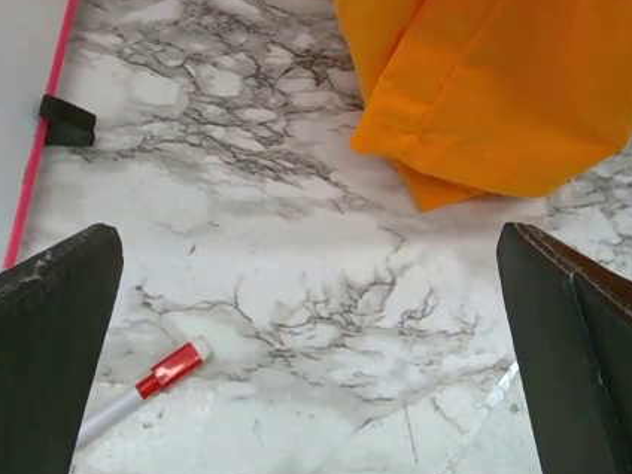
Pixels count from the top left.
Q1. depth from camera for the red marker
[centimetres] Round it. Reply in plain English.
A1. About 33 centimetres from the camera.

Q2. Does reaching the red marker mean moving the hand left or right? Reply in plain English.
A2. The answer is left.

